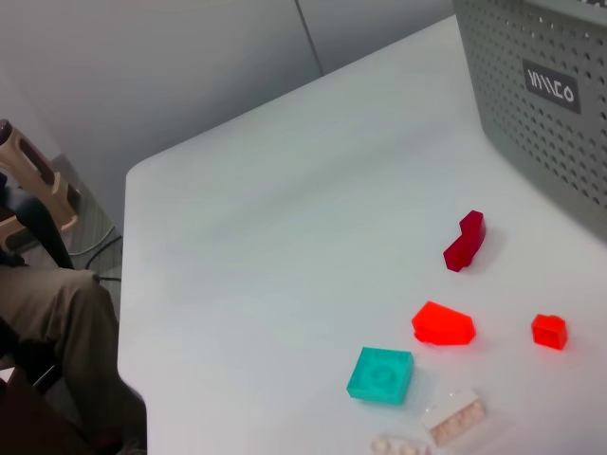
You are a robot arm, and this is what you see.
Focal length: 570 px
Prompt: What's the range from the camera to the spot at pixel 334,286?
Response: Approximately 440 mm

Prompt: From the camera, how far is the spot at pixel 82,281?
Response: Approximately 1137 mm

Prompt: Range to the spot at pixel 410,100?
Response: Approximately 636 mm

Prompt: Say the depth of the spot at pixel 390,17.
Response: Approximately 830 mm

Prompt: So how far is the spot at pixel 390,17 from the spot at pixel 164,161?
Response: Approximately 382 mm

